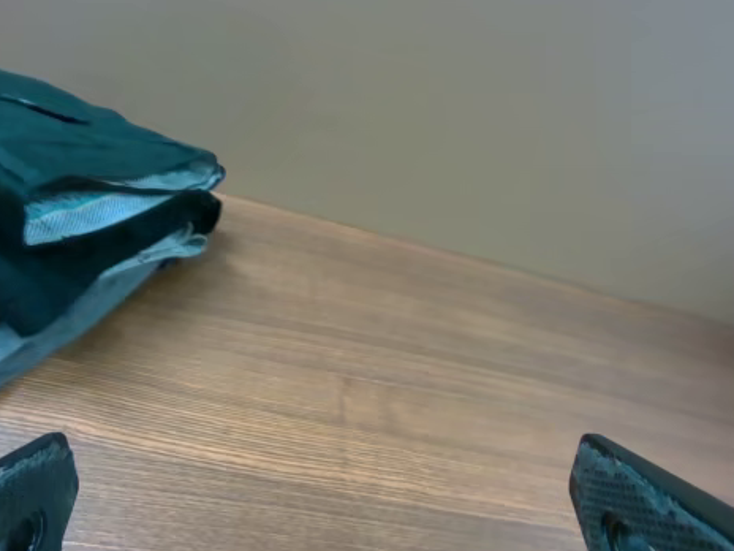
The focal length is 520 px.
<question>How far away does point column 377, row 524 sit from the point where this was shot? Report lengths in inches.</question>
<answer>Its depth is about 11.3 inches.</answer>
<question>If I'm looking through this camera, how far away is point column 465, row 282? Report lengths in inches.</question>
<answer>Roughly 23.4 inches from the viewpoint.</answer>
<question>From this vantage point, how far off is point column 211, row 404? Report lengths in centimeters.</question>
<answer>Depth: 31.8 centimeters.</answer>
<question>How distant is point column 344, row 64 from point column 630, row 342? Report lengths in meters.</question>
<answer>Roughly 0.441 meters.</answer>
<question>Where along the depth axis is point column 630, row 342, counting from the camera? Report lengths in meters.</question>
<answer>Roughly 0.600 meters.</answer>
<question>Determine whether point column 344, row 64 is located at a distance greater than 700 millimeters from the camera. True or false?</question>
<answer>false</answer>
